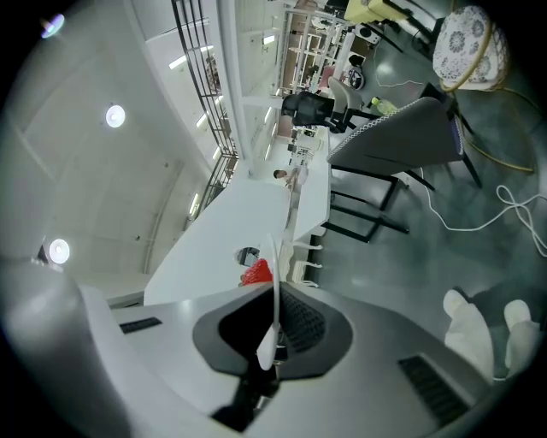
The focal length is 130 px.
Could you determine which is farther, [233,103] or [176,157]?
[176,157]

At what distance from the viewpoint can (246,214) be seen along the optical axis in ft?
9.040

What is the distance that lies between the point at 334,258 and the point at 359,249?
526 mm

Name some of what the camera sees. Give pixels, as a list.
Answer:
- plate [274,256]
- strawberry [255,272]

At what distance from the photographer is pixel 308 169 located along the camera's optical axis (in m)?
1.229

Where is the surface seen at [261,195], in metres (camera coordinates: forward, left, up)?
(2.908, 0.334, 0.541)

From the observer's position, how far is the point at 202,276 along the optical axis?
2262 millimetres

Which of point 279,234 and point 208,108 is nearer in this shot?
point 279,234

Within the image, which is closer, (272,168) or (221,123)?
(221,123)

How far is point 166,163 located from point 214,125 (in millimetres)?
2638

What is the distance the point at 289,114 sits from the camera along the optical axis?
1.310 m

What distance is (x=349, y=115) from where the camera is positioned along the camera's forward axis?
75.7cm

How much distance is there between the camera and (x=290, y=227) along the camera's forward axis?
7.651 feet

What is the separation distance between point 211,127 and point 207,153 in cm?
331.6

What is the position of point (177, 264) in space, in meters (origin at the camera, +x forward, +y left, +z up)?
(2.246, 2.067, -0.960)

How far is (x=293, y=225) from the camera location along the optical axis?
7.509ft

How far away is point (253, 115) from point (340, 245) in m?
5.121

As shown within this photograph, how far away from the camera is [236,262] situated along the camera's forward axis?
2472mm
